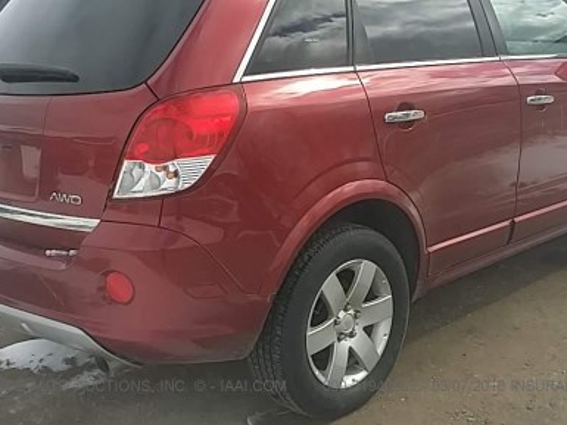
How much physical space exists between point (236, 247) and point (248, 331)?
0.33 m

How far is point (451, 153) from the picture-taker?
11.3ft

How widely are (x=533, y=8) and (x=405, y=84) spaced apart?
1.23 m

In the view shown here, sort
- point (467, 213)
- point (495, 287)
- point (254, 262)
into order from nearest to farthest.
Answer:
point (254, 262) → point (467, 213) → point (495, 287)

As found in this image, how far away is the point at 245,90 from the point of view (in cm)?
279

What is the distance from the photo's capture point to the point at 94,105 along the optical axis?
2.76m

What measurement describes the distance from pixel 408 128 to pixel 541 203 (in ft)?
3.79

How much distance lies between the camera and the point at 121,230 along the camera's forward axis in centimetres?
268

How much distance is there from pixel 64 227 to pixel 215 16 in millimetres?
887

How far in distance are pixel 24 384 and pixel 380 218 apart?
1.73 m

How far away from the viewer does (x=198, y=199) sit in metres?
2.66

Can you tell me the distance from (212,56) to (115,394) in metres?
1.59

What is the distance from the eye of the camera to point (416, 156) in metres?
3.31

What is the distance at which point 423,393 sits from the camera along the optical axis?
11.4 feet

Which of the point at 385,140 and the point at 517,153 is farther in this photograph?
the point at 517,153

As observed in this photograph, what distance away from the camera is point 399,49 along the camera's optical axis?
11.0ft

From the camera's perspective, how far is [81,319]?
9.23ft

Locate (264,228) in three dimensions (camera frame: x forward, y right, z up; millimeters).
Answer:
(2811, -65, -55)

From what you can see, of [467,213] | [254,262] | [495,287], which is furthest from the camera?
[495,287]

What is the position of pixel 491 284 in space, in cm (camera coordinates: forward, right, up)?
(461, 118, -41)

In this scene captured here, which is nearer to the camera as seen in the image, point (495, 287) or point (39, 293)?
point (39, 293)

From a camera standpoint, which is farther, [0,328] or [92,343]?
[0,328]

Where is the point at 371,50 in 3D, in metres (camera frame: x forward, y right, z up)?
(3.25, 0.35, 0.64)
